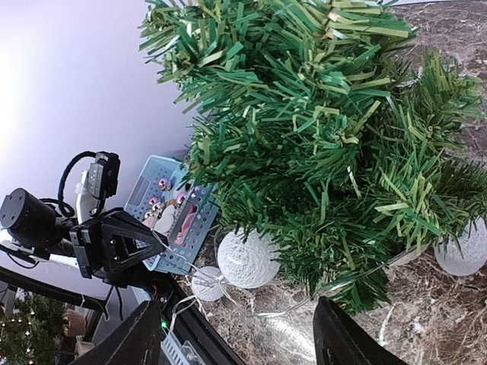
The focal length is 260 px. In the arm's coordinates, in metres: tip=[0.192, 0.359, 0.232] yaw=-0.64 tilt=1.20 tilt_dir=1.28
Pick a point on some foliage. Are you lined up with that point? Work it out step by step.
Foliage: pixel (322, 140)
Spot straight below the gripper: (373, 320)
Error right in the image: about 0.051 m (measured in the arm's xy plane; from this camera angle, the point appears left of the landing spot)
Error up in the image: about 0.053 m
Image right, in the arm's axes = (cos(yaw), sin(yaw)) = (cos(-0.64), sin(-0.64)) = (0.802, -0.597)
Image up, in the arm's axes = (-sin(yaw), cos(yaw)) = (0.597, 0.802)
Move = error right * image right + error up * image up = 0.051 * (0.802, -0.597) + 0.053 * (0.597, 0.802) = (0.073, 0.012) m
Goal = tip + move = (0.192, 0.359) + (0.073, 0.012) = (0.265, 0.371) m
Distance to move = sqrt(0.073^2 + 0.012^2) = 0.074 m
Lined up (within 0.02 m)? 0.074 >= 0.02, so no
